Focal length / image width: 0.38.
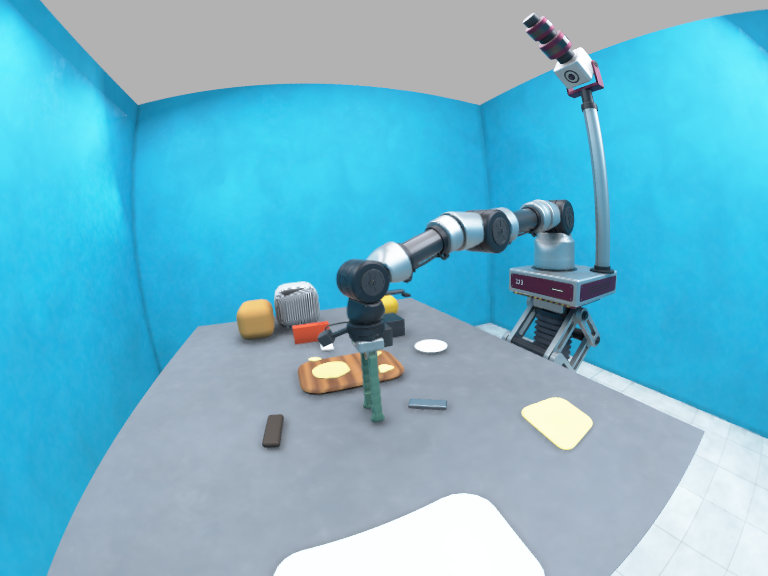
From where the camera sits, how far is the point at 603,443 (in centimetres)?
36.3

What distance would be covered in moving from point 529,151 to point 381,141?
1400 mm

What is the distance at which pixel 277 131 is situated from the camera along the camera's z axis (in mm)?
2167

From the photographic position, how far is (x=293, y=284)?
3.834 ft

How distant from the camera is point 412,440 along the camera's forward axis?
47.3 centimetres

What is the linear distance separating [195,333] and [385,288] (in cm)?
104.7

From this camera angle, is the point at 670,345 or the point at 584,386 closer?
the point at 584,386

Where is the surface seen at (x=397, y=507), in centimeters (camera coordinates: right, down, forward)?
(1.9, 30.2, 32.6)

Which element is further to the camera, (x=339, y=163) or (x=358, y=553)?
(x=339, y=163)

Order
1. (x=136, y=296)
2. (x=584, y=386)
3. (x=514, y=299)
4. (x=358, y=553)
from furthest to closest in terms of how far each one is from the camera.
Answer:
(x=514, y=299)
(x=136, y=296)
(x=584, y=386)
(x=358, y=553)

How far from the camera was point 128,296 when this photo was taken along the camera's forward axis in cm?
172.9

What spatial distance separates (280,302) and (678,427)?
1.24m

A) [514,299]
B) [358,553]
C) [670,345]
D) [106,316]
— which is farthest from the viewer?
[514,299]

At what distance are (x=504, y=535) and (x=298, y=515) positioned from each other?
0.895 feet

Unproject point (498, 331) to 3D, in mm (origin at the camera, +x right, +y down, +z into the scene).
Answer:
(1232, 468, 2976)

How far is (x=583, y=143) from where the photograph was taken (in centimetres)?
175.1

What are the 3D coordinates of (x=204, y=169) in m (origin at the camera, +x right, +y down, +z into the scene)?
(-1.507, -0.995, 2.009)

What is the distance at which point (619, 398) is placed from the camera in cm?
47.0

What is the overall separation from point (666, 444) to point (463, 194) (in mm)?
2895

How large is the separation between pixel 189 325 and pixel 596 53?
159.87 inches

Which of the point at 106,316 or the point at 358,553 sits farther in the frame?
the point at 106,316

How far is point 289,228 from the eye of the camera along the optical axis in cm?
235.9

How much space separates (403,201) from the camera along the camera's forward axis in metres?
2.67
